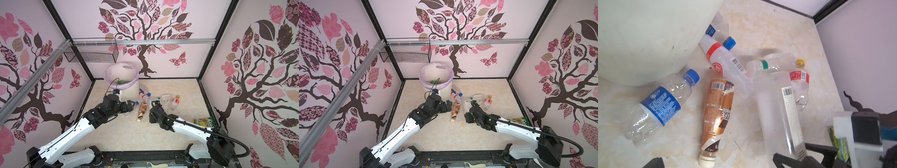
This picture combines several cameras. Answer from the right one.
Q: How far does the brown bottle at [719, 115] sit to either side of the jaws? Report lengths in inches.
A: 0.9 left
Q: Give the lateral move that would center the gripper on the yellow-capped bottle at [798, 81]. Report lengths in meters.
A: 0.210 right
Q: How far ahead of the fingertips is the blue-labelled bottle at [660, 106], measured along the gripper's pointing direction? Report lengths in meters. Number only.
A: 0.139
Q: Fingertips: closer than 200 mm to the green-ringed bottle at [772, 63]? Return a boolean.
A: False
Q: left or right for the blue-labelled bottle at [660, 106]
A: left
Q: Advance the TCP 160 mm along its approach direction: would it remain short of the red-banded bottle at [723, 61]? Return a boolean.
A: True
